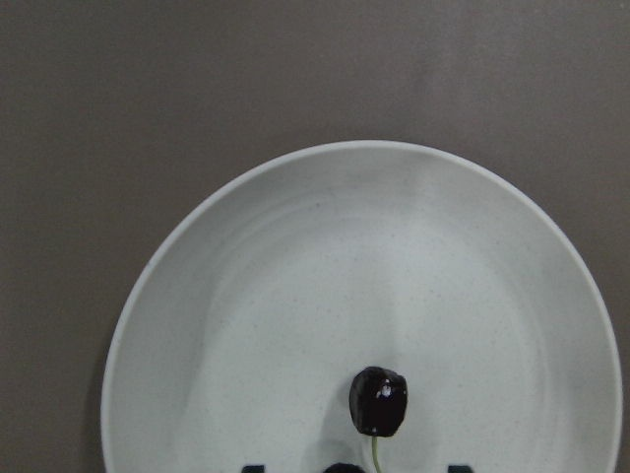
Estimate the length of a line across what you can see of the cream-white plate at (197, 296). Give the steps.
Real size ≈ 18.3 cm
Edge pixels: (124, 306), (605, 306)
Size in pixels = 605 - 124 = 481 px
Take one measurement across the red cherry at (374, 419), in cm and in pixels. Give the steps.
Real size ≈ 2.0 cm
Edge pixels: (351, 419), (403, 419)
Size in pixels = 403 - 351 = 52 px
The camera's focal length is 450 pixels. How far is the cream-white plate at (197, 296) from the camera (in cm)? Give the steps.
Distance from the camera = focal length · real size / size in pixels = 450 · 18.3 / 481 = 17.1 cm
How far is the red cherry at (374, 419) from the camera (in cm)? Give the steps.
Distance from the camera = focal length · real size / size in pixels = 450 · 2.0 / 52 = 17.3 cm
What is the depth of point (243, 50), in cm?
20.0
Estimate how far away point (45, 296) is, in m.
0.19
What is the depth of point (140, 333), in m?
0.17
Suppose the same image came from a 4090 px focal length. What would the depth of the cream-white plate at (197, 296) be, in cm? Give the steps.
Distance from the camera = focal length · real size / size in pixels = 4090 · 18.3 / 481 = 155.6 cm
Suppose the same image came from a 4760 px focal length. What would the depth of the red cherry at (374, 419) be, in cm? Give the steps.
Distance from the camera = focal length · real size / size in pixels = 4760 · 2.0 / 52 = 183.1 cm
